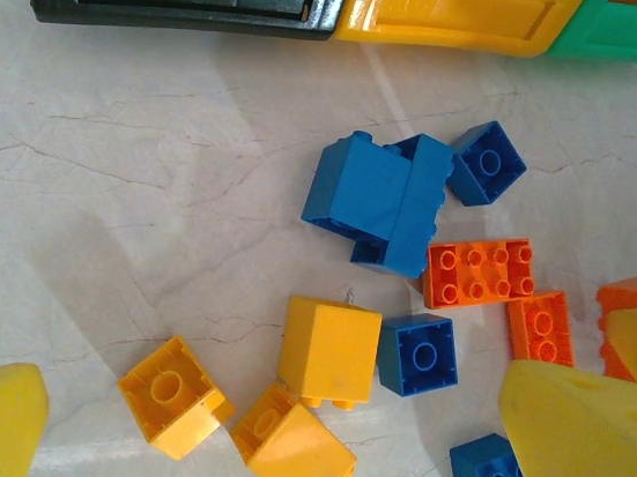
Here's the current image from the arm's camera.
To separate the yellow single-stud cube @ (178, 407) from the plain yellow cube @ (330, 343) by inserting the gripper between them, on which side of the yellow single-stud cube @ (178, 407) does it enter in the image, right or left?
Right.
Taking x to grow rightward, would the offset dx = x_centre - x_object for the yellow single-stud cube @ (178, 407) be negative or positive?
Positive.
If the arms must not cross, with one working from the image's left and the other from its right, which object goes to the right arm, the plain yellow cube @ (330, 343) or the blue brick @ (487, 161)?
The blue brick.
